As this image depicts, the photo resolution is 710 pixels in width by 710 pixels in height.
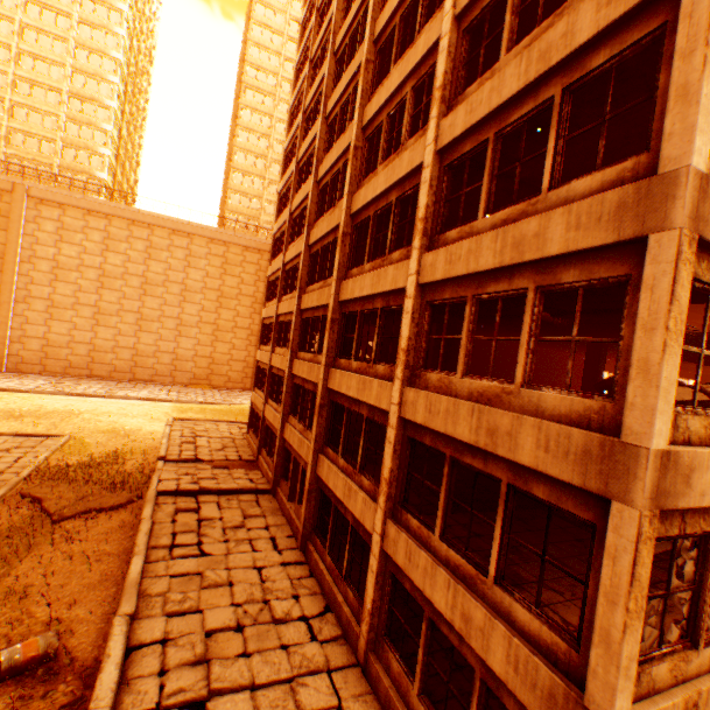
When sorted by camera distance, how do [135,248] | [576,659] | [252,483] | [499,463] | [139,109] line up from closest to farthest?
[576,659] → [499,463] → [252,483] → [135,248] → [139,109]

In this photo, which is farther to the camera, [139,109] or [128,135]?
[139,109]

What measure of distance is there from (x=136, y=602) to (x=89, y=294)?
39.4 meters

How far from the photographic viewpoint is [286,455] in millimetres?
17455

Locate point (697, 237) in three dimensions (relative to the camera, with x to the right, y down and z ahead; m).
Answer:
(3.72, -1.28, 4.11)

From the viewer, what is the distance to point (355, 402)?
434 inches

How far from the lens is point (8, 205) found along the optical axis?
35995 millimetres

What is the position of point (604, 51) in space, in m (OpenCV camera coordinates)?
(3.39, -4.12, 5.15)

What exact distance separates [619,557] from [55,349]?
48.0 meters

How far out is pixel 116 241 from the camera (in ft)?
130

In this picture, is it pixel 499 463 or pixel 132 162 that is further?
pixel 132 162

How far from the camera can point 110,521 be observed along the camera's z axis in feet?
45.3

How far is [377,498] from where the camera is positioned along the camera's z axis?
9.18 m

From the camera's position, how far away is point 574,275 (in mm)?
5140

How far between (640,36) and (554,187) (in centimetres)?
182

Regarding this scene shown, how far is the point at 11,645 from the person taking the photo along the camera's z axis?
801cm

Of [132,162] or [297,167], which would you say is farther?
[132,162]

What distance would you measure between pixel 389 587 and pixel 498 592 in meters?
3.44

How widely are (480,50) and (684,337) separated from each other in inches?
434

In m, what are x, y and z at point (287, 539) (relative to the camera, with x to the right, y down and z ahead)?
(-2.48, 6.73, 13.53)

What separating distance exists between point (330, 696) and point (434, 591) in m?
3.44

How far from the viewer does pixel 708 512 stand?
4749 millimetres

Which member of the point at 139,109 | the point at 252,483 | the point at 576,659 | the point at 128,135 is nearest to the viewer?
the point at 576,659
